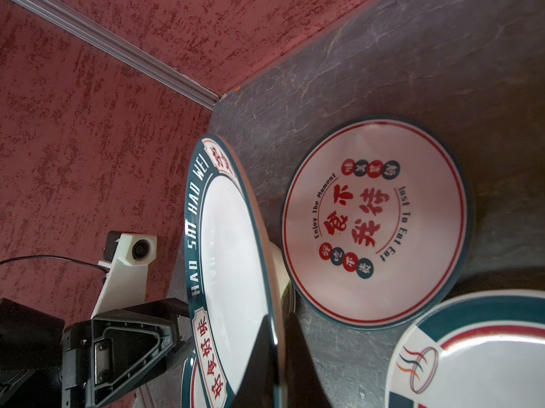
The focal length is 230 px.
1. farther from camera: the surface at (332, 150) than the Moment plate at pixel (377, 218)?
yes
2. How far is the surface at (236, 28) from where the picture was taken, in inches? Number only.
17.2
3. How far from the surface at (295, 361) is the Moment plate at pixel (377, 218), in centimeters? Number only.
18.8
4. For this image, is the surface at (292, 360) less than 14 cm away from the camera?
yes
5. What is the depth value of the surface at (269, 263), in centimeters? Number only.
7.6
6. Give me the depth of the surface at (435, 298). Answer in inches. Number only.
6.4
